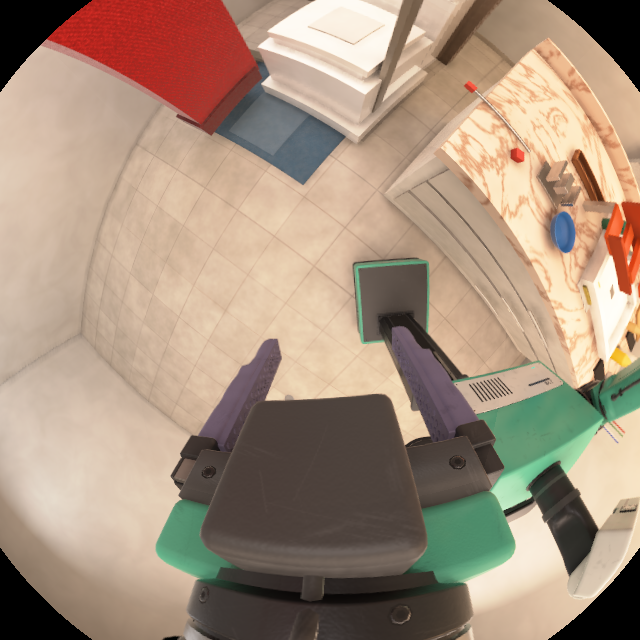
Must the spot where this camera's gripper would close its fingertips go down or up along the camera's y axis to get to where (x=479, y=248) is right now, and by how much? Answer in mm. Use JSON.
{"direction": "up", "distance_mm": 310}

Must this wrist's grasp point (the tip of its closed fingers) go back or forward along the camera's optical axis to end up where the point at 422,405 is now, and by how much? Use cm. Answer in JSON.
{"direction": "back", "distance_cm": 7.1}

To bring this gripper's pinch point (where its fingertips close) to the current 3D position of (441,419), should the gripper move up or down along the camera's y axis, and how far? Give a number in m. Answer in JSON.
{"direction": "down", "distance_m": 0.020}

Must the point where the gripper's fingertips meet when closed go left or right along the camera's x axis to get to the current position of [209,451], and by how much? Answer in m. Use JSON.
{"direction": "left", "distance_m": 0.045}

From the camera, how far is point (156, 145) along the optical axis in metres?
1.108

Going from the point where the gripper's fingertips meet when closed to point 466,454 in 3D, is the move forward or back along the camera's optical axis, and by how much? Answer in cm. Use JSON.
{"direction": "back", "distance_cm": 12.0}

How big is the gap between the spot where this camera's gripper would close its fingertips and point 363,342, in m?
1.152

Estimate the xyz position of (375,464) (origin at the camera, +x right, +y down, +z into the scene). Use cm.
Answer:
(0.8, 2.2, 3.1)

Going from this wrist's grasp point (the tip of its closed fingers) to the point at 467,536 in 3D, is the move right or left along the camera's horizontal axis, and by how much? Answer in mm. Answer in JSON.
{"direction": "right", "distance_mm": 19}

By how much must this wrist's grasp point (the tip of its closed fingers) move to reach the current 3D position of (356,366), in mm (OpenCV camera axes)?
(244, 309, 1455)

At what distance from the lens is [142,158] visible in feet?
3.733

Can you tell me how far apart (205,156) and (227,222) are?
0.514 m

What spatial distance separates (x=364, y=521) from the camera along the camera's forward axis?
22 millimetres

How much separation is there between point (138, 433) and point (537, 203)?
2.953m

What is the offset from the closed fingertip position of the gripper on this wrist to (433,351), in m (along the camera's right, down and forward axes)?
(0.410, 0.100, 0.636)

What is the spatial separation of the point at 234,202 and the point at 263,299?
654mm

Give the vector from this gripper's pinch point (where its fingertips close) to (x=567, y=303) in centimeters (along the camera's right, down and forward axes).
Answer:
(83.7, -7.3, 32.2)

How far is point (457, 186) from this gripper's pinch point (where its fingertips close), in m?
0.688

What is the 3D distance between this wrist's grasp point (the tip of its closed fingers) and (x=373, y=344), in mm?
1440

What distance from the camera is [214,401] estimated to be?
71.83 inches
